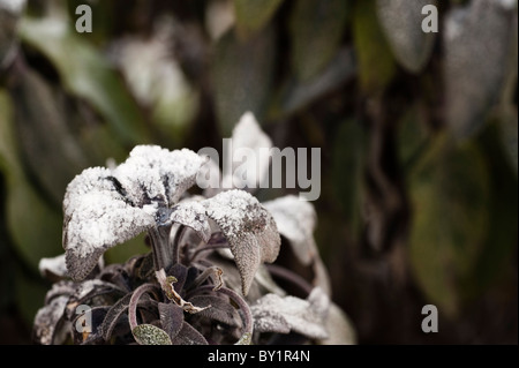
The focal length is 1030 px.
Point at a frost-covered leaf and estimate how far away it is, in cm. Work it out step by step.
Location: (245, 231)
Edge pixels: (227, 192), (260, 264)
Apparent size = √((260 - 227)² + (264 - 192)²) = 79 px
Actual size ≈ 2.7 cm
Distance = focal length · actual size / apparent size = 1030 · 2.7 / 79 = 35.2 cm
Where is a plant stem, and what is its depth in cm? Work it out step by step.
Location: (290, 278)
Edge pixels: (265, 264), (311, 290)
Apparent size = √((311 - 265)² + (290 - 264)²) = 53 px
Actual size ≈ 2.3 cm
Distance = focal length · actual size / apparent size = 1030 · 2.3 / 53 = 44.7 cm
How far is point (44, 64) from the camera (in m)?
0.657
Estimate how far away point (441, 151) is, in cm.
61.4
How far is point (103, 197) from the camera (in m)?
0.345
